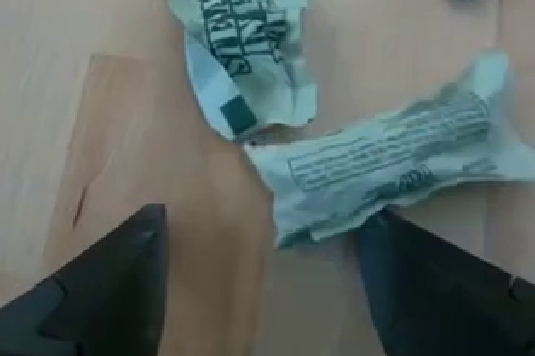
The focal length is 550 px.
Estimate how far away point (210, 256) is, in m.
0.11
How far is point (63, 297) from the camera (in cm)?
6.8
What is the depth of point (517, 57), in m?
0.12
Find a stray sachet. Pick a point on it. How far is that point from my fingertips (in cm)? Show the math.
Where the fingertips would meet: pixel (267, 231), depth ≈ 11.0 cm
Stray sachet: pixel (437, 145), depth ≈ 10.7 cm
Ahead = object depth − fingertip depth = 10.7 − 11.0 = -0.3 cm
Right of the fingertips ≈ 3.3 cm
Down from the fingertips ≈ -1.7 cm
Straight-line distance = √(ahead² + right² + down²) = √((-0.3)² + 3.3² + (-1.7)²) = 3.7 cm
